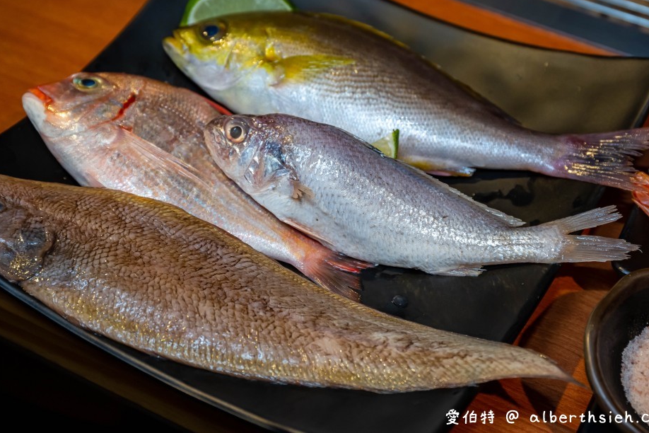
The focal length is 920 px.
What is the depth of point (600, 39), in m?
0.491
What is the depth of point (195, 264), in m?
0.350
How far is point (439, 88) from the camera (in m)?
0.414
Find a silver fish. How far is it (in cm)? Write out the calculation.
Pixel: (384, 95)
Edges: (167, 37), (630, 171)
Apparent size = √((630 − 167)² + (171 − 37)²) = 482 px
Real size ≈ 21.6 cm
Distance from the camera = focal length × real size ÷ apparent size = 920 × 21.6 ÷ 482 = 41.2 cm
